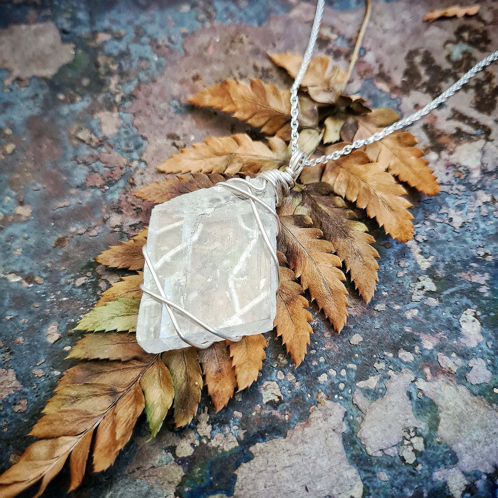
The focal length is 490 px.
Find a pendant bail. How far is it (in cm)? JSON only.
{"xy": [296, 164], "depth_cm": 8.9}
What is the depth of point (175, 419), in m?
0.073
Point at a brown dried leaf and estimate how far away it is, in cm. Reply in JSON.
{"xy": [227, 156], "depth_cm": 9.0}
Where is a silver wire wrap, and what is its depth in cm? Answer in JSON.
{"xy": [280, 192], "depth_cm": 8.7}
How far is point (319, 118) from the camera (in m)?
0.097
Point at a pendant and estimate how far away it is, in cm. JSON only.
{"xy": [212, 263], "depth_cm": 7.5}
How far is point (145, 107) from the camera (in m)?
0.098
